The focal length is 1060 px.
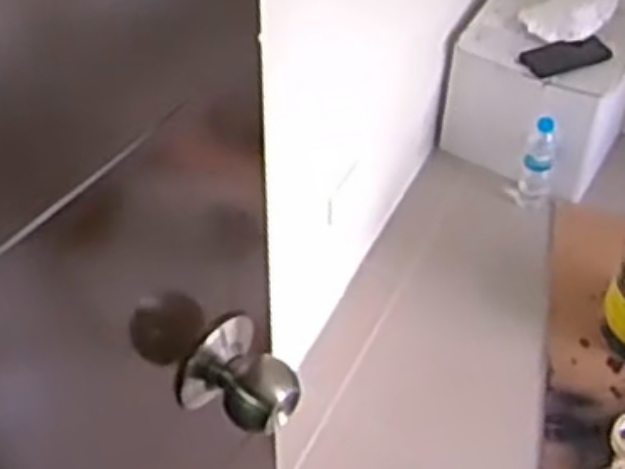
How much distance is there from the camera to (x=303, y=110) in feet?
6.18

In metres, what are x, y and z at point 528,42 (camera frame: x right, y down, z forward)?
(0.393, -0.348, 1.912)

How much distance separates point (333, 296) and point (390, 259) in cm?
12.9

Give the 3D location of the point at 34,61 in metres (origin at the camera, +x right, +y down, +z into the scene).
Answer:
(-0.393, -0.244, 1.485)

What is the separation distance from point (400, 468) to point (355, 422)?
0.346 ft

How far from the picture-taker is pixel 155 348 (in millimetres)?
715

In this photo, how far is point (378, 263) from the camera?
2.00 m

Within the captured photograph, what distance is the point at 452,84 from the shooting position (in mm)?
2019

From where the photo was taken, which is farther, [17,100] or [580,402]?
[580,402]

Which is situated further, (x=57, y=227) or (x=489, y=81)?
(x=489, y=81)

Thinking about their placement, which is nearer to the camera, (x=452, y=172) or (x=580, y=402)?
(x=580, y=402)

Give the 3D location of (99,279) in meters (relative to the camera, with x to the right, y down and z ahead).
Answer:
(-0.284, 0.060, 1.417)

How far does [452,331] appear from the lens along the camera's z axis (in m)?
1.92

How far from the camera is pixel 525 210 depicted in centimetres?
200.3

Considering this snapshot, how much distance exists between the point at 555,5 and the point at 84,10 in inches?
37.94

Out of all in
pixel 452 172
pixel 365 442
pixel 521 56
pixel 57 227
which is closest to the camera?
pixel 57 227

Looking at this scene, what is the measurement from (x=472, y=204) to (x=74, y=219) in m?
0.88

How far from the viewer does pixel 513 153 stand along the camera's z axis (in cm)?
200.1

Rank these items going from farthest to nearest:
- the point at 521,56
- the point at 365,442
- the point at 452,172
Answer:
the point at 452,172 > the point at 521,56 > the point at 365,442

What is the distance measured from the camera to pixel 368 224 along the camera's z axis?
199.4 centimetres

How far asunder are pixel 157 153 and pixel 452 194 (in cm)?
77.7

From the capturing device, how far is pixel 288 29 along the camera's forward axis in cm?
183.0

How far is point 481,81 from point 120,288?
86.0 centimetres
